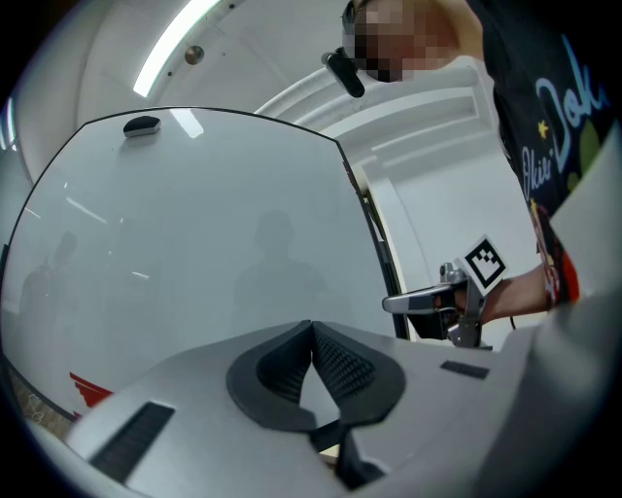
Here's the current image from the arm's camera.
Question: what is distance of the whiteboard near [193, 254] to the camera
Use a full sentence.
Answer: From the viewpoint of this photo, the whiteboard near [193, 254] is 0.207 m away.

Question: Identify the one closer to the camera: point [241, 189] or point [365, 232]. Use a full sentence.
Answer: Of point [241, 189] and point [365, 232], nearest the camera position is point [241, 189].

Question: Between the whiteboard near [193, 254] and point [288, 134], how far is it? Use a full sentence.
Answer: A string stretched from point [288, 134] to the whiteboard near [193, 254] would measure 0.487 m.

